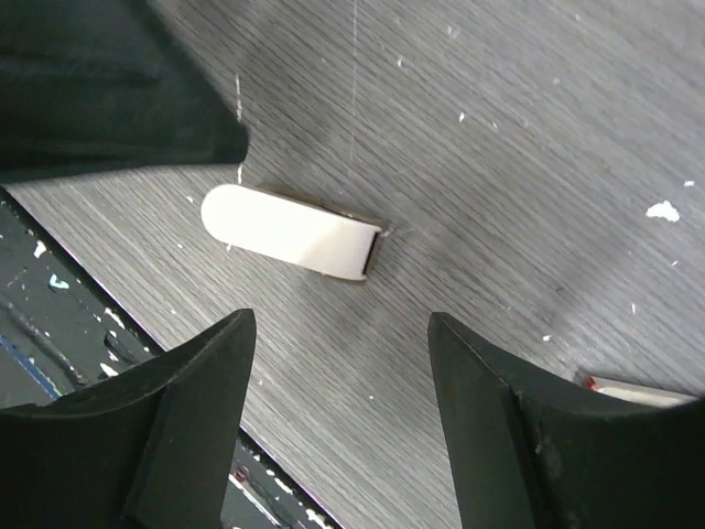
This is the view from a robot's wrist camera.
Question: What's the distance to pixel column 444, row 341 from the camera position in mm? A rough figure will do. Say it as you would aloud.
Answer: one hundred twenty-seven millimetres

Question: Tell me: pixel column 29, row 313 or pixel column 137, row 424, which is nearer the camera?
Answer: pixel column 137, row 424

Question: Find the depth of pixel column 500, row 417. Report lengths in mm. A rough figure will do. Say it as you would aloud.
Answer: eighty-one millimetres

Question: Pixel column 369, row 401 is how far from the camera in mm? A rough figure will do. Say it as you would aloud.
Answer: one hundred ninety-two millimetres

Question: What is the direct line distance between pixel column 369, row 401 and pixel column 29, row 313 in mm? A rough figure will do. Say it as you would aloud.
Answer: one hundred ninety-one millimetres

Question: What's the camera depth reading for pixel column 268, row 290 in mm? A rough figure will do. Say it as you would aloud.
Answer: two hundred millimetres

